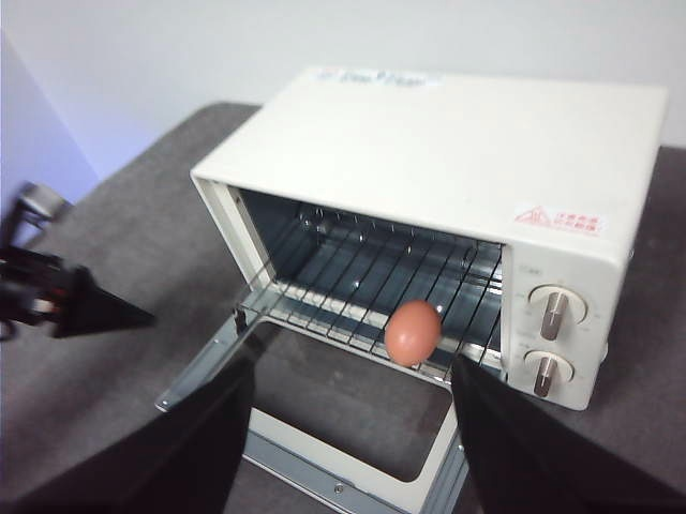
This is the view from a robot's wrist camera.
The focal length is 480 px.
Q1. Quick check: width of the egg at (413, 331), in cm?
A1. roughly 4.4 centimetres

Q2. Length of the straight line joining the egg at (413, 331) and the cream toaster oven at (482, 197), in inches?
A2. roughly 5.0 inches

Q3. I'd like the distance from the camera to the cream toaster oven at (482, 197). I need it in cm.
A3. roughly 34.1 centimetres

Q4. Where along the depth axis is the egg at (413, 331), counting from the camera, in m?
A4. roughly 0.399 metres

